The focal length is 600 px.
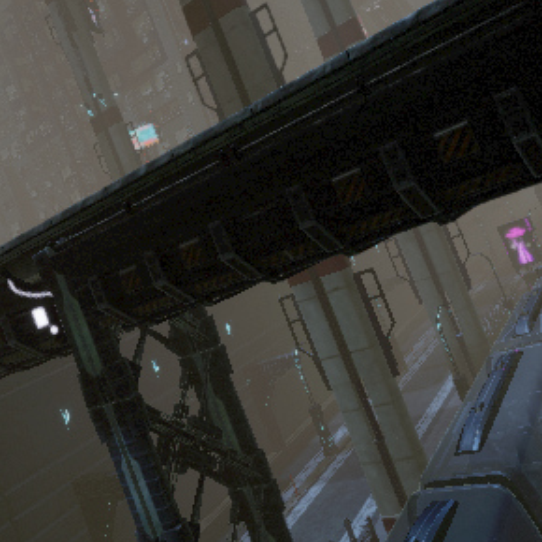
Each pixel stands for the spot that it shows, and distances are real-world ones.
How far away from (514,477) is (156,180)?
411 inches

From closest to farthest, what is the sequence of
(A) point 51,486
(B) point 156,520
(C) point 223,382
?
1. (B) point 156,520
2. (C) point 223,382
3. (A) point 51,486

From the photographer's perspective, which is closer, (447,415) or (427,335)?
(447,415)

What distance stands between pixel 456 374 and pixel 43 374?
56.2 ft

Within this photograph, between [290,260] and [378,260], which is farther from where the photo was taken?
[378,260]

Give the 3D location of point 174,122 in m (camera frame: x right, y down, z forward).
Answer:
(-9.50, -14.83, 57.59)

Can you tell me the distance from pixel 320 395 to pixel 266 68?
26.1 meters

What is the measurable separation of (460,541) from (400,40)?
1056 cm

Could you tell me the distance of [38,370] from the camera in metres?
24.0

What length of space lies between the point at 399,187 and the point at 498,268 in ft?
198

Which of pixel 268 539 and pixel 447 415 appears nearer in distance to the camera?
pixel 268 539

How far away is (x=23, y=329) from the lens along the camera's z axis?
1101 centimetres

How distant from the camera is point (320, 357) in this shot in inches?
784

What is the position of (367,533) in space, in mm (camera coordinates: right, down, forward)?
(3366, 9091, 22084)

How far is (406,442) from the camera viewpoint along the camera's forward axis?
1909 centimetres

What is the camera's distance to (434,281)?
28.1 m

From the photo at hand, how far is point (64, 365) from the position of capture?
25281 mm

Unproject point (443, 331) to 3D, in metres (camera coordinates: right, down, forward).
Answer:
(8.11, 2.71, 28.66)

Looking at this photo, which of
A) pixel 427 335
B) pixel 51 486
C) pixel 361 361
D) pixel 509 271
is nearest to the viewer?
pixel 361 361

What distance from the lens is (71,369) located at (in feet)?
83.0

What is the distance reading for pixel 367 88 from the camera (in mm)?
6589

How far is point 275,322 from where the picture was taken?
38717mm

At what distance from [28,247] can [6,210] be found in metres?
67.5
